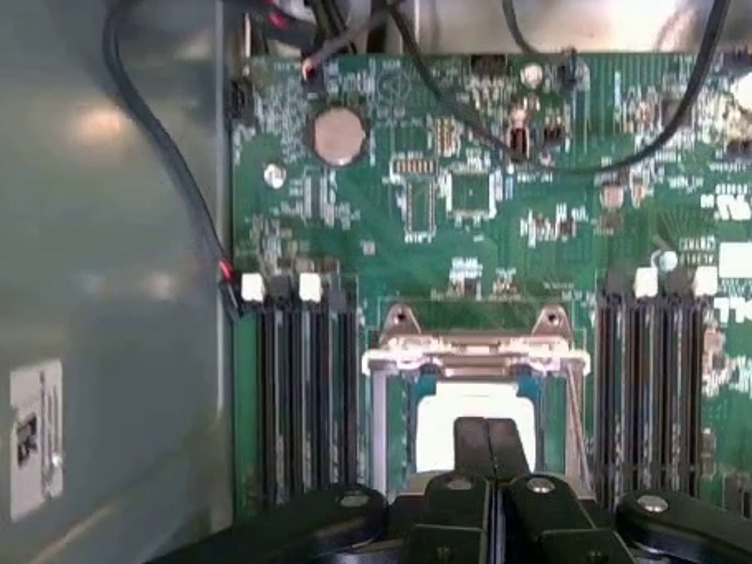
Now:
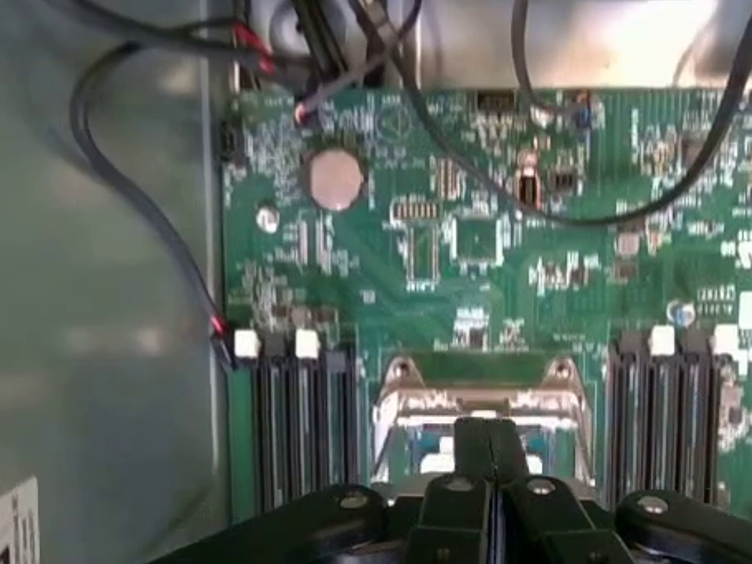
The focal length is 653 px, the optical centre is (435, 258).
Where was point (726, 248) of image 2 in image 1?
[705, 201]
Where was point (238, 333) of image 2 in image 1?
[245, 276]
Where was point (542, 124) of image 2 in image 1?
[532, 86]
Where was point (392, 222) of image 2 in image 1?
[391, 177]
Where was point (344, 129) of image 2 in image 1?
[347, 92]
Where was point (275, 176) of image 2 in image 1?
[282, 134]
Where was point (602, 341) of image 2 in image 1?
[590, 289]
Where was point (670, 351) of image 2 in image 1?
[653, 292]
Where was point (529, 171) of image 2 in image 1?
[520, 124]
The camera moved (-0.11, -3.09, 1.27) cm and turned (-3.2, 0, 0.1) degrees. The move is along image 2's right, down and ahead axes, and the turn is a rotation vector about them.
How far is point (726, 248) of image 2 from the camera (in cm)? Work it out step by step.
Same point in image 1: (705, 201)
Lens distortion: small
Corrected for the turn = (705, 201) rotated by (3.2, 0, -0.1) degrees = (707, 164)
Disparity in y = 164 − 248 = -84 px
Pixels from centre = 164 − 258 = -94 px
Depth = (focal length × move down − pixels from centre × move ahead) ÷ disparity = (653 × (-3.09) − (-94) × 1.27) ÷ (-84) = (-2017.77 − (-119.38)) ÷ (-84) = -1898.39 ÷ (-84) = 22.6 cm
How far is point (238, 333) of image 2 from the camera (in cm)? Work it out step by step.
Same point in image 1: (245, 276)
Lens distortion: small
Corrected for the turn = (245, 276) rotated by (3.2, 0, -0.1) degrees = (245, 240)
Disparity in y = 240 − 333 = -93 px
Pixels from centre = 240 − 258 = -18 px
Depth = (focal length × move down − pixels from centre × move ahead) ÷ disparity = (653 × (-3.09) − (-18) × 1.27) ÷ (-93) = (-2017.77 − (-22.86)) ÷ (-93) = -1994.91 ÷ (-93) = 21.5 cm
